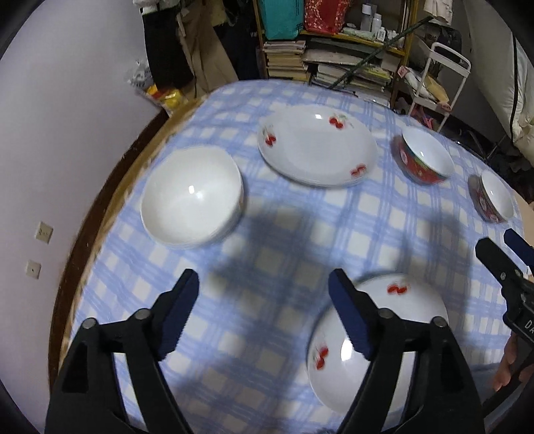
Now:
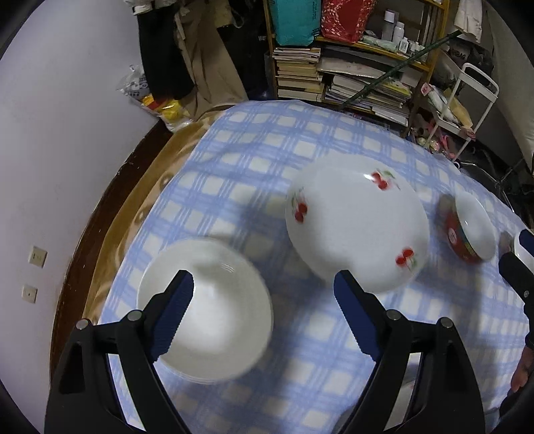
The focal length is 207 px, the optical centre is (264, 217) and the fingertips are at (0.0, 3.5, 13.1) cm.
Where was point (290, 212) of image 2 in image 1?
[261, 139]
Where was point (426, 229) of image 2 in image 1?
[376, 151]
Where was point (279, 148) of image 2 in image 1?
[258, 106]
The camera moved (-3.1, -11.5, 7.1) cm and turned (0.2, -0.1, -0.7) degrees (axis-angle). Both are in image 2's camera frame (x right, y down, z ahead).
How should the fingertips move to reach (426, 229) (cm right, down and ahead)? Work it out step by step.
In image 1: (376, 151)
Lens distortion: too large to triangulate
Estimated depth ≈ 20.3 cm
Right of the camera ≈ 20.6 cm
Down from the camera ≈ 1.6 cm
Offset = (right, down, depth) − fingertips = (20.6, 1.6, 20.3) − (0.0, 3.5, 13.1) = (20.6, -1.9, 7.2) cm
Is that point where the fingertips would close? no
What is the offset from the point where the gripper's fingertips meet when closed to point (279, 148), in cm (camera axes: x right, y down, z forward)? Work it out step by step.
In image 1: (258, 106)
Lens distortion: too large to triangulate
Estimated depth ≈ 30.1 cm
Right of the camera ≈ 2.3 cm
Down from the camera ≈ -10.5 cm
Offset = (right, down, depth) − fingertips = (2.3, -10.5, 30.1) − (0.0, 3.5, 13.1) = (2.3, -14.0, 17.0) cm
Is that point where the fingertips would close? no
